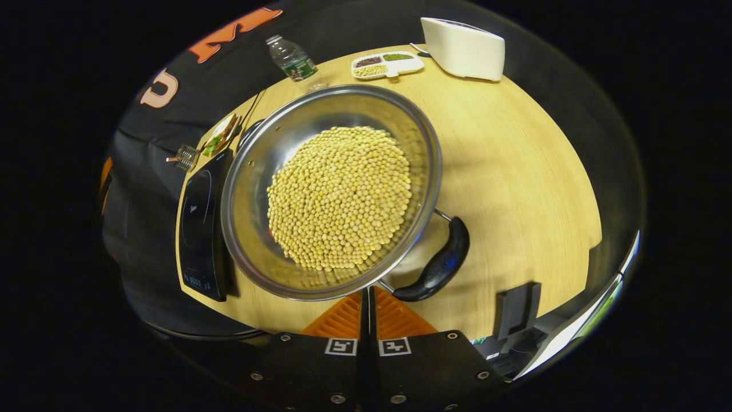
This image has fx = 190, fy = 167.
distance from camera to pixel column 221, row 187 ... 10 in
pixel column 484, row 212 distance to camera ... 7 in
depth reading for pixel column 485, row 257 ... 6 in
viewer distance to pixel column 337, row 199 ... 8 in
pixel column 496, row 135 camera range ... 8 in
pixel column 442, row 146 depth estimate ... 8 in
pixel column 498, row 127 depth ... 8 in
